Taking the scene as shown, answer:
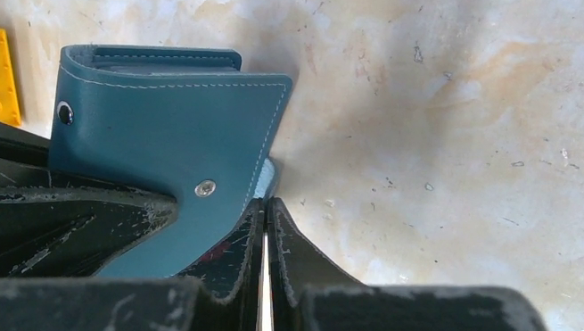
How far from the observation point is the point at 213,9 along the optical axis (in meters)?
0.159

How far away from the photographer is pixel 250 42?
0.512 ft

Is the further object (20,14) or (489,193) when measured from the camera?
(20,14)

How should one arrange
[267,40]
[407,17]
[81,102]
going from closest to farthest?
[81,102] < [407,17] < [267,40]

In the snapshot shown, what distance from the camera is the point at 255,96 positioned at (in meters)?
0.140

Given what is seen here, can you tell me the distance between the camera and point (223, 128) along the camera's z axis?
14.0 cm

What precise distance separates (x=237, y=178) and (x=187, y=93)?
53 millimetres

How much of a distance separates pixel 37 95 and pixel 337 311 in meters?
0.275

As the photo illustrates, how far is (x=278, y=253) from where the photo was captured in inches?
3.57

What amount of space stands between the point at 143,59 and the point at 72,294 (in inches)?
4.18

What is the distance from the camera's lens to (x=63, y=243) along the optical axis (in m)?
0.114

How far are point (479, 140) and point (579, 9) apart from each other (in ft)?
0.146

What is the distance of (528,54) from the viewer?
0.374 ft

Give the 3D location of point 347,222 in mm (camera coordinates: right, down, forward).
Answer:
(23, 23, 161)

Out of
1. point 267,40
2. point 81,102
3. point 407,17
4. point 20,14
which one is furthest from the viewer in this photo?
point 20,14

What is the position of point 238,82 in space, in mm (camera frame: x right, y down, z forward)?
(-19, -29, 132)

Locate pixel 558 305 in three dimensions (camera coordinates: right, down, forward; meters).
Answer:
(0.089, 0.046, 0.132)

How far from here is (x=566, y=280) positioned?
128 millimetres

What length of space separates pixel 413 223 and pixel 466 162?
0.031 m

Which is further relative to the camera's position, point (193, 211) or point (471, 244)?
point (193, 211)

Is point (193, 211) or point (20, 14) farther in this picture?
point (20, 14)

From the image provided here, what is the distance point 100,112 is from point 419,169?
10.7 centimetres

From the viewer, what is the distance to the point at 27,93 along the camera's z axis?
0.246 metres
